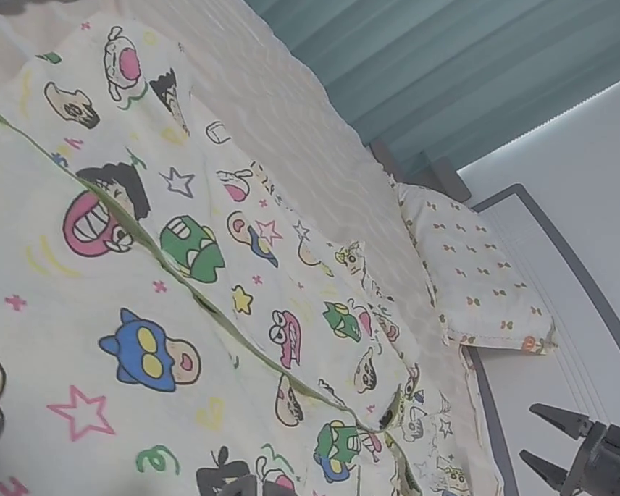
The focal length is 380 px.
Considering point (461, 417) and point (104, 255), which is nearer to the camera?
point (104, 255)

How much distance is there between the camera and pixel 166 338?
0.606 feet

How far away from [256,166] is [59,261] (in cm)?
25.5

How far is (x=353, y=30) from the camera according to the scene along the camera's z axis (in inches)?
55.45

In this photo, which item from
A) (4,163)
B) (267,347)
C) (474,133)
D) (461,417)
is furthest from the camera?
(474,133)

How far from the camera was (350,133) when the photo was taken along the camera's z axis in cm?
122.6

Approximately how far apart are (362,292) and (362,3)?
4.376 ft

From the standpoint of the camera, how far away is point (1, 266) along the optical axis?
4.90 inches

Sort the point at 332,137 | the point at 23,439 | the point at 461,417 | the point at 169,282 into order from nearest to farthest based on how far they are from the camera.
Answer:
the point at 23,439 → the point at 169,282 → the point at 461,417 → the point at 332,137

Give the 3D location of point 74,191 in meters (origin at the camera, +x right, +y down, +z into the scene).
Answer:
(-0.120, -0.032, 0.170)

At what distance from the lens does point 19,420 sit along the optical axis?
0.332 feet

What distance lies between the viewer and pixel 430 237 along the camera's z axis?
1.145m

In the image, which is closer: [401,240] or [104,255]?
[104,255]

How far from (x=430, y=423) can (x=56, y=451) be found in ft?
1.486

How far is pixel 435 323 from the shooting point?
817 millimetres

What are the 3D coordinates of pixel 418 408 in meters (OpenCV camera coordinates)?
(0.134, 0.189, 0.421)

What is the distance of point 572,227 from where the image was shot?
122.9 cm

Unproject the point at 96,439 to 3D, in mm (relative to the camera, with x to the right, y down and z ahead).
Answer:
(-84, 76, 122)

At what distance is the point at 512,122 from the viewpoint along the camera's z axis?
1.693 metres

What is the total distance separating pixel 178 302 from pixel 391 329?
31.0 centimetres

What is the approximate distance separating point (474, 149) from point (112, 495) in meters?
2.000

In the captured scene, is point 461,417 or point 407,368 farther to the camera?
point 461,417

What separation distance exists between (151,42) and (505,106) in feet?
5.869
